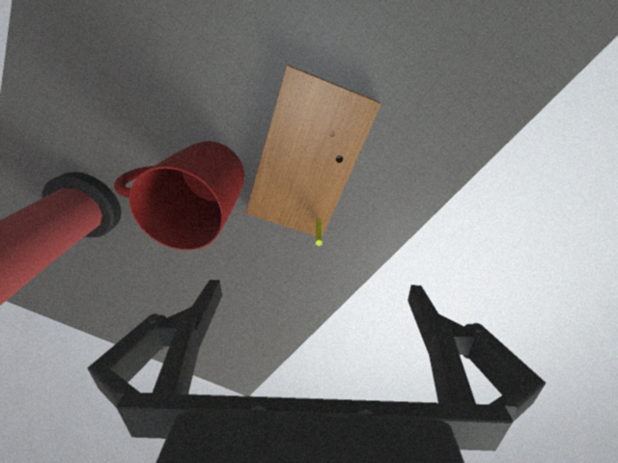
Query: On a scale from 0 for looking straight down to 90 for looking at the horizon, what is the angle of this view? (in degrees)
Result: 30
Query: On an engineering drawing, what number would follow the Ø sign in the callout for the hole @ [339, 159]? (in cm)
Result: 0.9
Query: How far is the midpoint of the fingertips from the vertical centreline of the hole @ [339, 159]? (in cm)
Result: 2.9
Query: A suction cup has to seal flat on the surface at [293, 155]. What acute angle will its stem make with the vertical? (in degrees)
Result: 0
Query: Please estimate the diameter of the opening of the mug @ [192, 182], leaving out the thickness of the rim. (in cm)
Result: 8.5
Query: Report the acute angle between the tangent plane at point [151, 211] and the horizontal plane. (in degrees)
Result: 90
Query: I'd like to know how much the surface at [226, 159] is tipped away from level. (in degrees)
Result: 87
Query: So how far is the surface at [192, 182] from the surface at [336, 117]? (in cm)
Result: 19.9
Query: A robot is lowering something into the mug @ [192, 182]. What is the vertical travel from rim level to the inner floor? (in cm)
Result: 10.9
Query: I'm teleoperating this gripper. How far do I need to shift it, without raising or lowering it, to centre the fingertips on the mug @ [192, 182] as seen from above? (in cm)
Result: 13.2
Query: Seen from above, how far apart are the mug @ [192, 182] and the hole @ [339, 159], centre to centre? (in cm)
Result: 16.0
